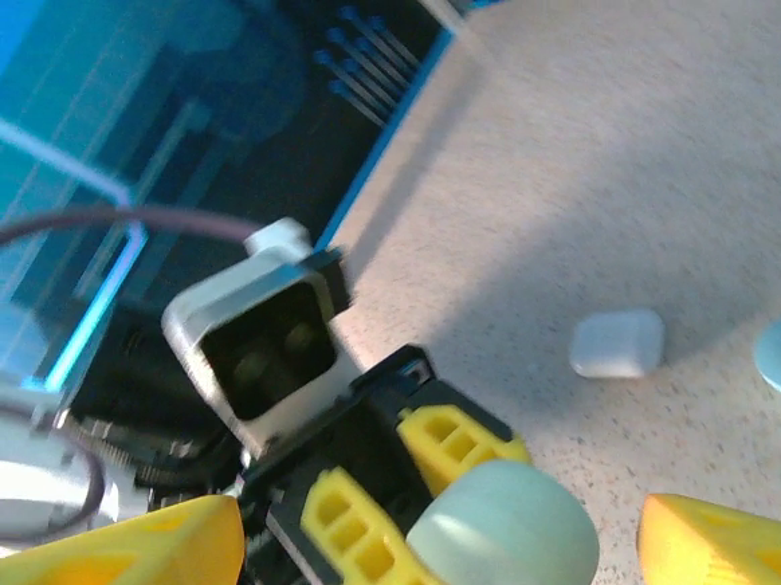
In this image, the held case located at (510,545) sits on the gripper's right.
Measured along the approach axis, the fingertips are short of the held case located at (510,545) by 1.2cm.
